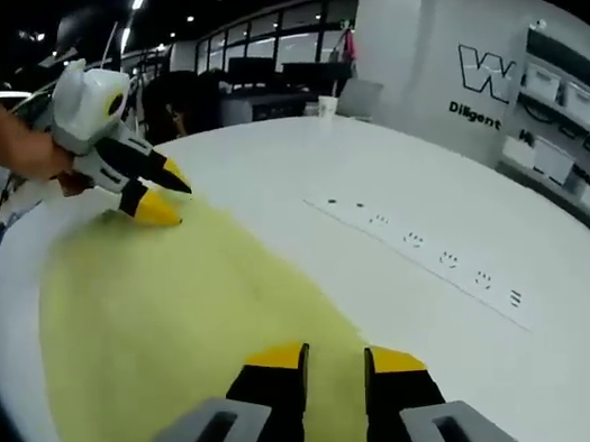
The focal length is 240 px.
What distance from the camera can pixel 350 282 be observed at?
0.174 meters

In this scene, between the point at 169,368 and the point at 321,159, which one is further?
the point at 321,159

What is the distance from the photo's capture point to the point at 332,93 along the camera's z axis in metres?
2.224

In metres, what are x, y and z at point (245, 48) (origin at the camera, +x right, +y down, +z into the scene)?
(-1.174, -3.598, 3.951)

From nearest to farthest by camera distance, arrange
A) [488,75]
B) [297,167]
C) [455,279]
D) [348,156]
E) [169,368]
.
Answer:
[169,368] → [455,279] → [297,167] → [348,156] → [488,75]

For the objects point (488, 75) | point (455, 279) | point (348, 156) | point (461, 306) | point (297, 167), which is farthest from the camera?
point (488, 75)

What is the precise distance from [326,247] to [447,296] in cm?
11.4

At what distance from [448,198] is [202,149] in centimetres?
46.1

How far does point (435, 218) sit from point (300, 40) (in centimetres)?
410.8

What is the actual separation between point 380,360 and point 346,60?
2.552 meters

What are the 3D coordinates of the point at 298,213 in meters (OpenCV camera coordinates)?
(0.004, -0.008, 0.253)

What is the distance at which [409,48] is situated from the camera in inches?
62.03

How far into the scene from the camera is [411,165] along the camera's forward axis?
428mm

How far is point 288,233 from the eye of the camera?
0.733 ft

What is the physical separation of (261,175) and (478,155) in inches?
89.73

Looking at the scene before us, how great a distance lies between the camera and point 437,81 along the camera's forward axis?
1703mm

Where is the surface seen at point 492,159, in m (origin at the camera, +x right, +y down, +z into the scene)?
(1.791, -0.619, 1.588)

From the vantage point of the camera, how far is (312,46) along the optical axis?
9.837 ft

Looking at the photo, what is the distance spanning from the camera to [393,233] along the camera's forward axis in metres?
0.229

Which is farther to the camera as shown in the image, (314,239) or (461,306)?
(314,239)

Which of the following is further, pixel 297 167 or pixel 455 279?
pixel 297 167

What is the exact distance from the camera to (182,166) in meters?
0.370

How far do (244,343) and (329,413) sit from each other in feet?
0.196
